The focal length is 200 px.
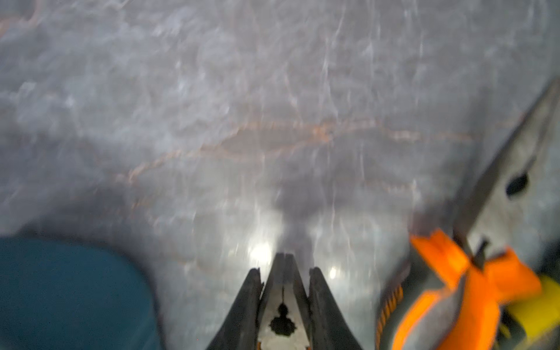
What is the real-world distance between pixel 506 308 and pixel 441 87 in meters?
0.126

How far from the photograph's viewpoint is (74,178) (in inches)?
5.13

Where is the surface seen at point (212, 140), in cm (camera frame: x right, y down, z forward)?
(-4.0, -1.6, 11.4)

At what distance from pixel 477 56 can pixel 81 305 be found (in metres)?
0.236

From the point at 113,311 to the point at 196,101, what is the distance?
0.409 ft

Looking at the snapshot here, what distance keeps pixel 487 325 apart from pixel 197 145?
0.606 feet

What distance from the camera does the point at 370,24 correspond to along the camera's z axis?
0.092 meters

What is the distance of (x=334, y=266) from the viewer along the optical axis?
0.125m

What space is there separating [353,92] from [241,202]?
0.085m

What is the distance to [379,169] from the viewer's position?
107mm

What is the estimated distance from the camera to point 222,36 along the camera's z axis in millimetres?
100

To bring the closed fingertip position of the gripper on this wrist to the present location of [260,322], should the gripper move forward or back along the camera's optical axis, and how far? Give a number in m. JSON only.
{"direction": "back", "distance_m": 0.020}

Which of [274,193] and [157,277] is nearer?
[274,193]

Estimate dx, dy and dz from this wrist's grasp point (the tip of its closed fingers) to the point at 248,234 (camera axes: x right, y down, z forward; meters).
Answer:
(-0.022, -0.012, 0.031)

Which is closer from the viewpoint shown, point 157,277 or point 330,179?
point 330,179

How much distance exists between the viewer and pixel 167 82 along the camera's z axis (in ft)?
0.355

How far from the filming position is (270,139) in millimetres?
110

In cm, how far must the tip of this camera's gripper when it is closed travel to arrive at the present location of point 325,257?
3.9

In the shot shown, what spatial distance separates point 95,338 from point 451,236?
200 millimetres

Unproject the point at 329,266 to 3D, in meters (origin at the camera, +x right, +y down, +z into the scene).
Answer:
(0.031, 0.057, 0.125)

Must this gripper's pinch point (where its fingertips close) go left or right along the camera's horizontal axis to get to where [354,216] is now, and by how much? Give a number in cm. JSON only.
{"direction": "right", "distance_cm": 4.2}

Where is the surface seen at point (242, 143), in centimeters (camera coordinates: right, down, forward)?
(-2.2, -1.4, 11.2)

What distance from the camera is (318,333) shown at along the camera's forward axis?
0.221 feet

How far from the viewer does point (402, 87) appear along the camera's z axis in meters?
0.096
